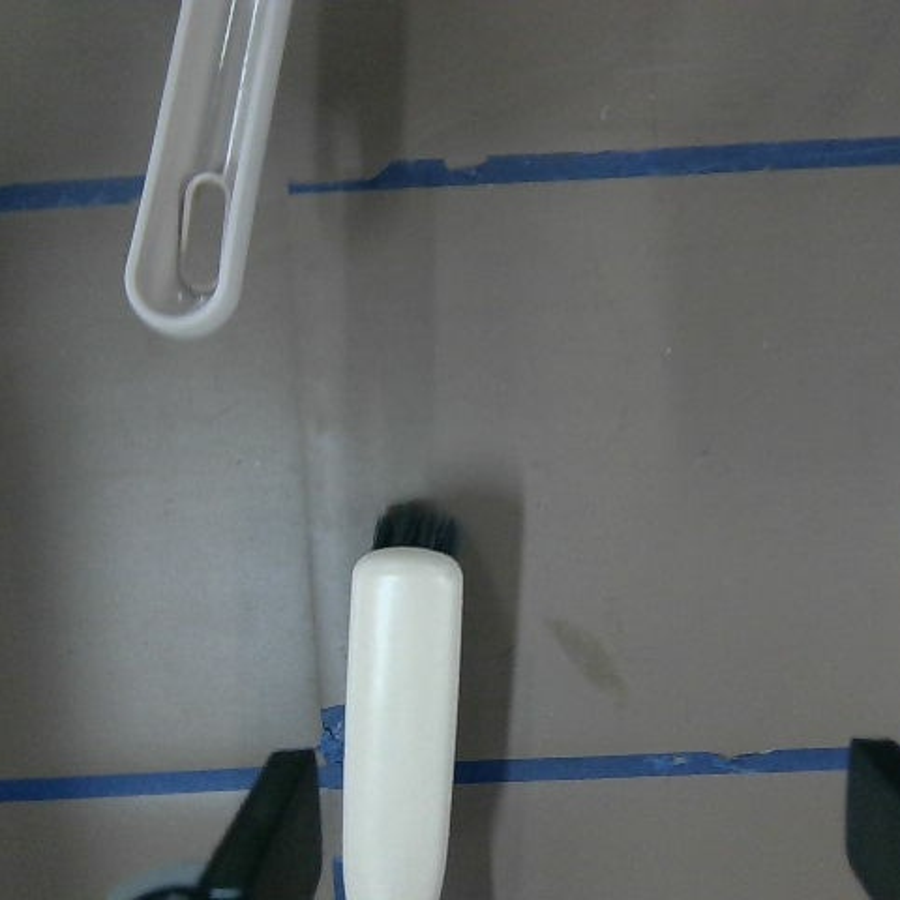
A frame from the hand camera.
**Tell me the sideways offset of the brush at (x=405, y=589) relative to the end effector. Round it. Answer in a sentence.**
The horizontal offset in the image from the tool tip to the brush is 0.05 m to the left.

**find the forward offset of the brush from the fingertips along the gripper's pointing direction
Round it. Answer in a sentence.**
The forward offset of the brush from the gripper's fingertips along the gripper's pointing direction is 0.16 m.

